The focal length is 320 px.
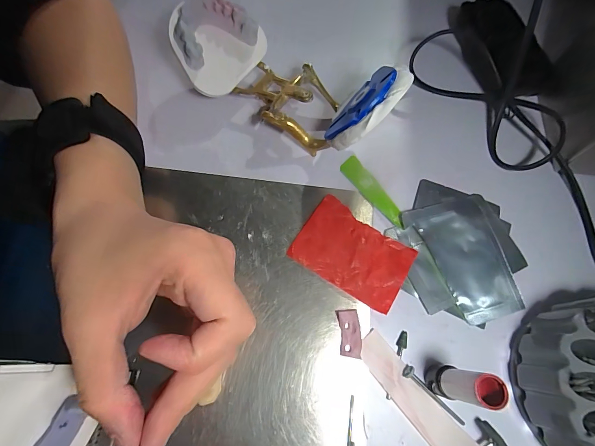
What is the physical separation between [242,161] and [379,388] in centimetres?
19.7

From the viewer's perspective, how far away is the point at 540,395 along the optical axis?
0.185 m

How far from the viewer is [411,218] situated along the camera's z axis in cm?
24.0

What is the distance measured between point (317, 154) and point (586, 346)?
0.210 meters

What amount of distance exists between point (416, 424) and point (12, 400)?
23.0 cm

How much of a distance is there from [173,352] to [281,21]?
1.750 feet

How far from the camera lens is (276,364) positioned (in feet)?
0.683

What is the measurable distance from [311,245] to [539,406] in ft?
0.553

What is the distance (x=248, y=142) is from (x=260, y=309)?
140 mm

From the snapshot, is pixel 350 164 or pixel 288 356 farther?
pixel 350 164

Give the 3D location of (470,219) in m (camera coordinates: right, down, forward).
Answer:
(0.132, -0.003, 0.242)

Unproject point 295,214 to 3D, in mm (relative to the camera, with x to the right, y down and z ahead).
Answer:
(-1, -7, 247)

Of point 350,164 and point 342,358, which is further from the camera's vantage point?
point 350,164

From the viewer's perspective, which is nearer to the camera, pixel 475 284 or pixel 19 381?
pixel 19 381

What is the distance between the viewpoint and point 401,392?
202mm

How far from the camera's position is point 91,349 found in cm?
13.8

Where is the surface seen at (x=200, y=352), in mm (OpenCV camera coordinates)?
(-40, 53, 130)

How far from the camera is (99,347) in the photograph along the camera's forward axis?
139 millimetres

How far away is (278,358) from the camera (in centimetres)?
21.0

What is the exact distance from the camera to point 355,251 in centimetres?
23.6

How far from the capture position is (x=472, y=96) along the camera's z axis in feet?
0.948
